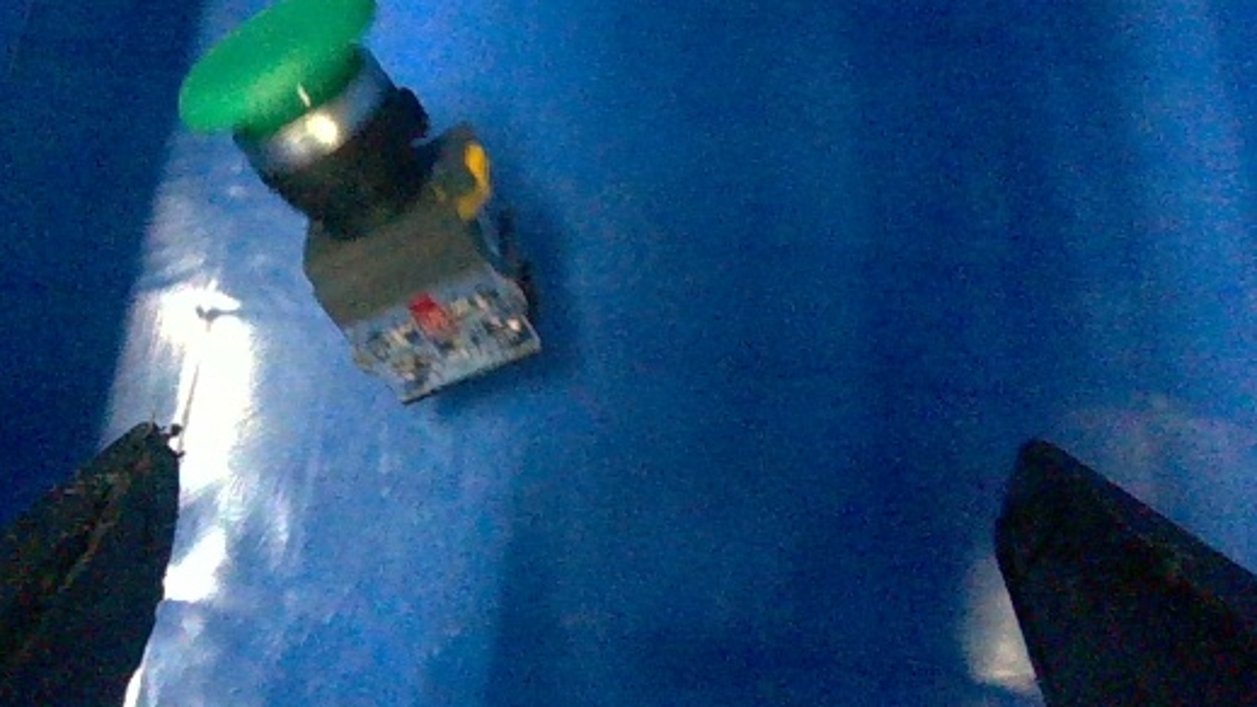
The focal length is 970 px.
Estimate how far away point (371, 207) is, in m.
0.165
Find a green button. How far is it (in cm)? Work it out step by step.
Position in the image: (291, 59)
Edges: (185, 125), (375, 3)
Size in the image = √((375 - 185)² + (125 - 3)²) = 226 px
Physical size ≈ 3.6 cm
Depth = focal length × physical size / size in the image = 970 × 3.6 / 226 = 15.5 cm
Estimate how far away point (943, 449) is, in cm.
21.3
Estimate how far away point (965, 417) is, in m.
0.215
